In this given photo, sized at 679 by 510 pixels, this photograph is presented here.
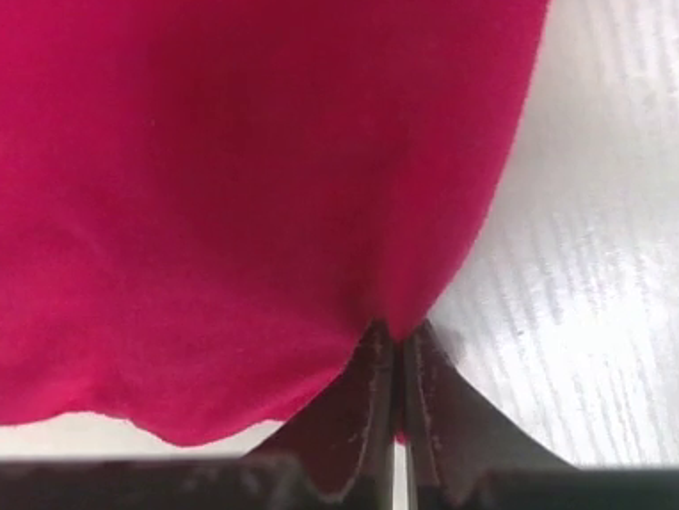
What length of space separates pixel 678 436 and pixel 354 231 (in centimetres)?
9.3

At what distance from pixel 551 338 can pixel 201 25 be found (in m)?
0.094

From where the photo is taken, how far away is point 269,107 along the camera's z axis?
0.411 feet

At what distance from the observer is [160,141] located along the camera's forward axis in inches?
5.19

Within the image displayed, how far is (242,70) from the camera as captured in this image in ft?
0.401

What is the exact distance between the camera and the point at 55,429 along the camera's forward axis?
185mm

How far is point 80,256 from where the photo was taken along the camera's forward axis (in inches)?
5.89

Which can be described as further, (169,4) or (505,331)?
(505,331)

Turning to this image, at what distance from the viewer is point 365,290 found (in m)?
0.142

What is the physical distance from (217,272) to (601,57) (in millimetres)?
85

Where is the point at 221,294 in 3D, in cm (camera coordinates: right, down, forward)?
(-2.4, 0.8, 14.9)

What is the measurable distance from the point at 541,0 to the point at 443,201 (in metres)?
0.040

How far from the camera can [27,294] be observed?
0.157 metres

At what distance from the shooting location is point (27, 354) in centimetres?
16.6

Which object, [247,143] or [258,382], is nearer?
[247,143]

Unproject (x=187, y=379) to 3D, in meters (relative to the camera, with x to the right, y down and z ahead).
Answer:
(-0.034, 0.029, 0.163)

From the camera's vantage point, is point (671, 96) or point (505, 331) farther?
point (505, 331)

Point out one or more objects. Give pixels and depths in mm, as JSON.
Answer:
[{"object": "cloth", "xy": [191, 98], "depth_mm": 127}]
